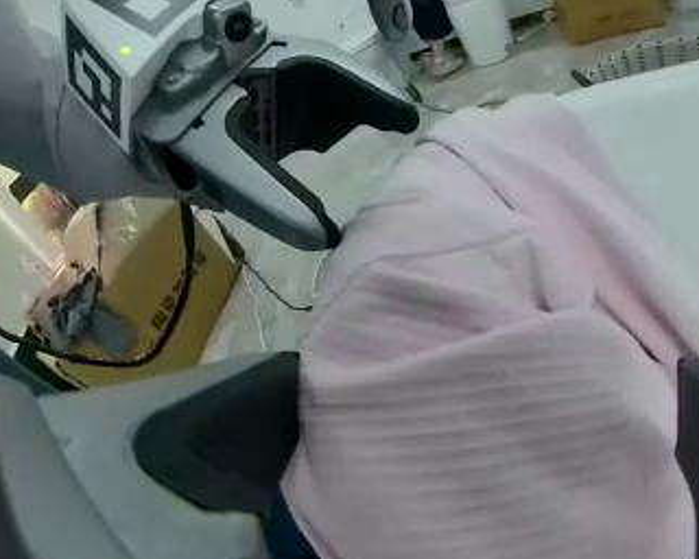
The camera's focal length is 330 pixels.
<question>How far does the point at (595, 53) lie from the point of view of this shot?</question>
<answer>I'd estimate 105.8 centimeters.</answer>
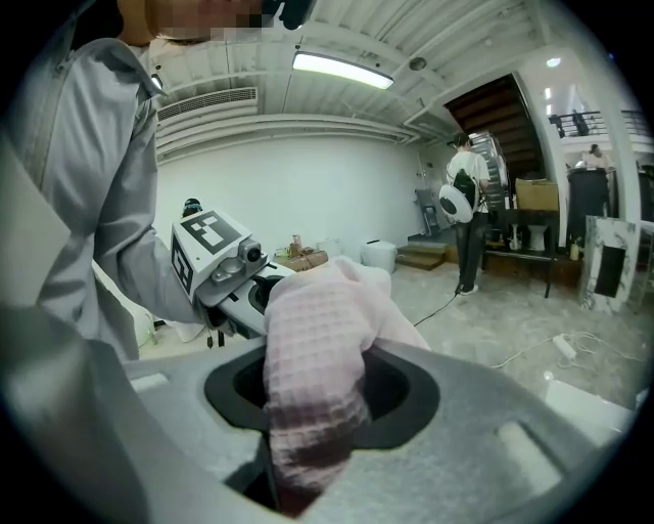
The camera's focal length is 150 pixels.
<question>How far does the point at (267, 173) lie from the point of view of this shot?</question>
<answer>I'd estimate 203.5 centimeters.</answer>
